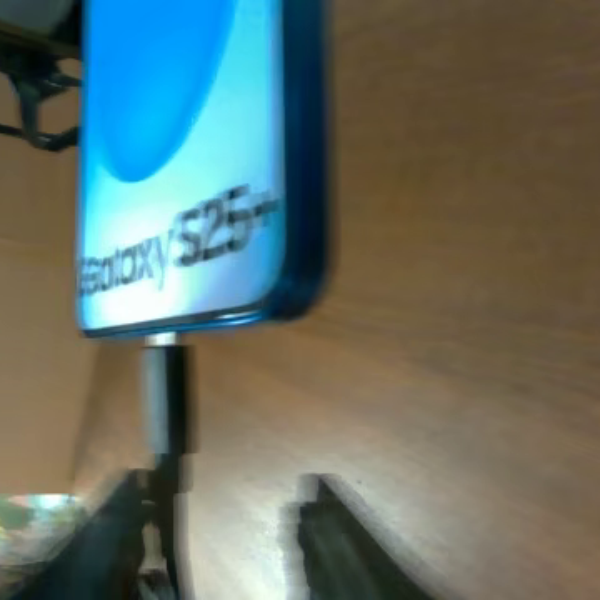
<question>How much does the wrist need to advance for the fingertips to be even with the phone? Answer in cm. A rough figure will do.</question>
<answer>About 1 cm.</answer>
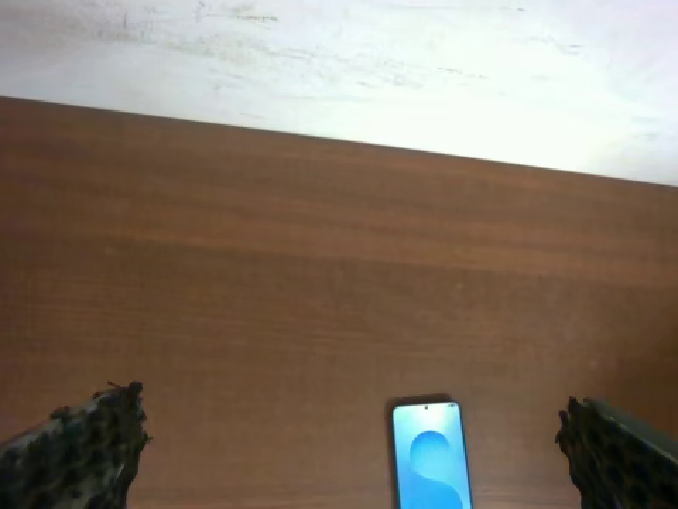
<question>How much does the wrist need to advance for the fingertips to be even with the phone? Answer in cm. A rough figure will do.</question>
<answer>About 27 cm.</answer>
